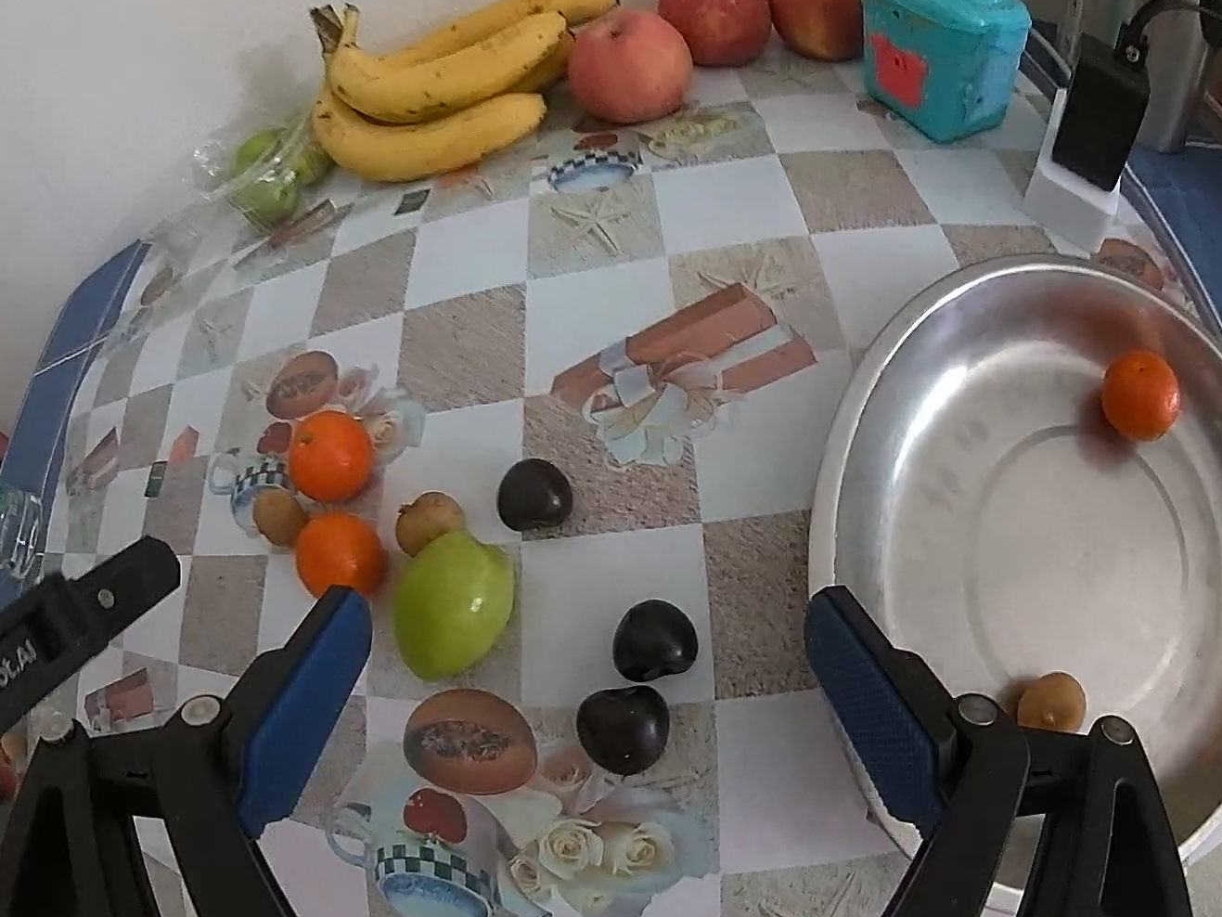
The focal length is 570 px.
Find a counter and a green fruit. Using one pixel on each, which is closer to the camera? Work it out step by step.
Counter: at (734, 214), depth: about 24.5 cm
Green fruit: at (453, 602), depth: about 17.0 cm
Comparison: 17.0 < 24.5
Closer: green fruit
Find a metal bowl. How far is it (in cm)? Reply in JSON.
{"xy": [893, 446], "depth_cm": 17.4}
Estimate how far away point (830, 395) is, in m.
0.198
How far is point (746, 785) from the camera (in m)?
0.150
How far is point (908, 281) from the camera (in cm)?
20.7
